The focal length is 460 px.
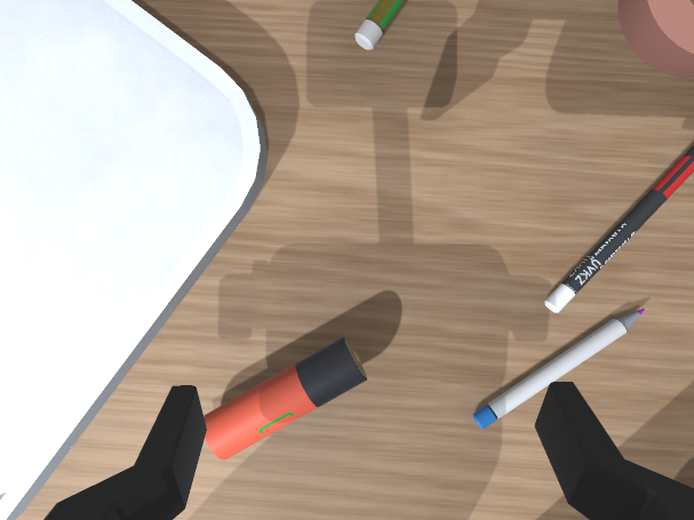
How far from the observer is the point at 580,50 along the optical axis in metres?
0.208

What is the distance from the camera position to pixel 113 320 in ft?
0.679

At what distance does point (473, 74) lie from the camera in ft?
0.683

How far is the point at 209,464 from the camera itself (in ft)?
0.690

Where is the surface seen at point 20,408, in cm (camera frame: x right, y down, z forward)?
(-14.8, 6.7, 20.8)

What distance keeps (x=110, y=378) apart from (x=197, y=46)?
0.151 meters

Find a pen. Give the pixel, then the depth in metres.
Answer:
(555, 369), 0.202 metres

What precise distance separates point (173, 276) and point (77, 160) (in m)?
0.072

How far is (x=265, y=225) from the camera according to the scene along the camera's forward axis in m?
0.209

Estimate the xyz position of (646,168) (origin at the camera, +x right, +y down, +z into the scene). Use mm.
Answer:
(134, -41, 208)

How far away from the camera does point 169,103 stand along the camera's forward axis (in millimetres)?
206

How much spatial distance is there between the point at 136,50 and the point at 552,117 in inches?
7.45

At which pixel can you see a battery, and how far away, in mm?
(284, 399), 189 mm

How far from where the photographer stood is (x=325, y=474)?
21.0 centimetres

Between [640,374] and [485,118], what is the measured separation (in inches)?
5.32

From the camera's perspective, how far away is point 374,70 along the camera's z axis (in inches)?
8.21
